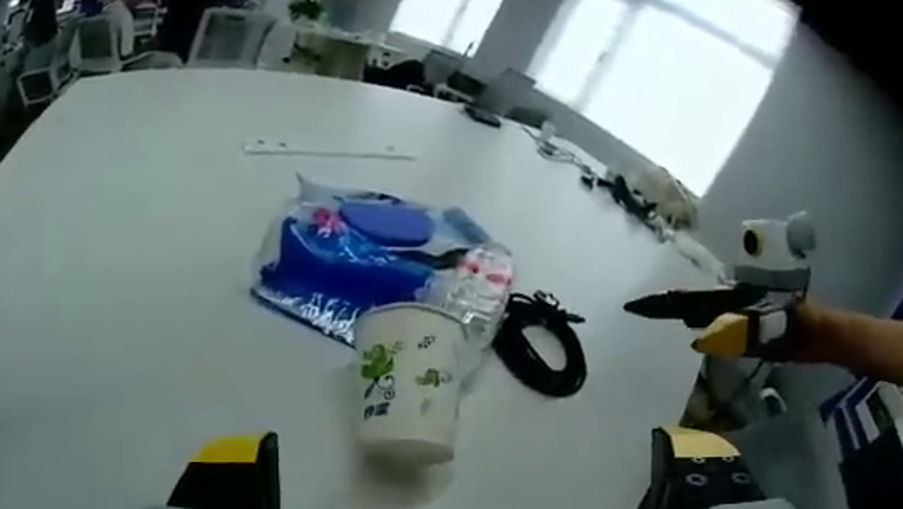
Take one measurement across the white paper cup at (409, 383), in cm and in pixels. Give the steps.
Actual span ≈ 5.5 cm
Edges: (360, 383), (459, 383)
Span in the image = 459 - 360 = 99 px
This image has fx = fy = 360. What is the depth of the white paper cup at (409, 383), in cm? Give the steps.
Distance = focal length · actual span / span in the image = 360 · 5.5 / 99 = 20.0 cm
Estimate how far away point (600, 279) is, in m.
0.53
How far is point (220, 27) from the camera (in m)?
1.08
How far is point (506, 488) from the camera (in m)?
0.21
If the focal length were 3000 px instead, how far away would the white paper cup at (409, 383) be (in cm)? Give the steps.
Distance = focal length · actual span / span in the image = 3000 · 5.5 / 99 = 166.7 cm
